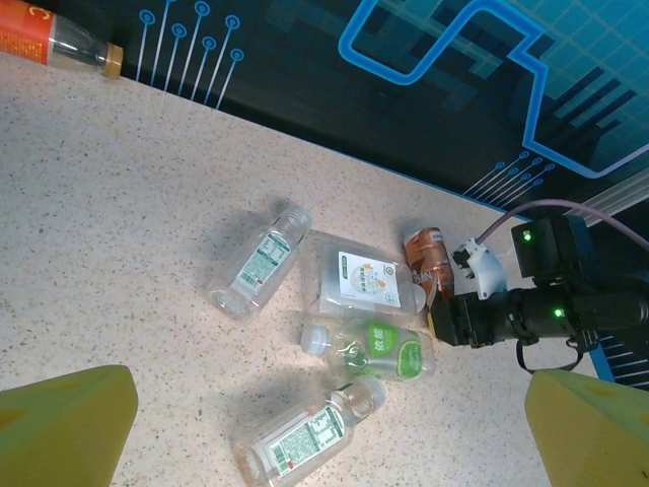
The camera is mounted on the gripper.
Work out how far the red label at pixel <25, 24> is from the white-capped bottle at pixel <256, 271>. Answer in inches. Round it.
14
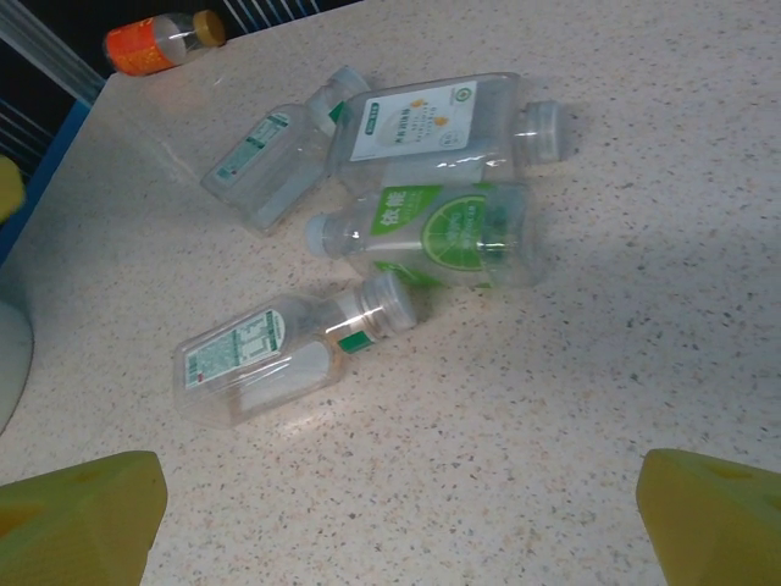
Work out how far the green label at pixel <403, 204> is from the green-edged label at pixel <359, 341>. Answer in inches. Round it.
4
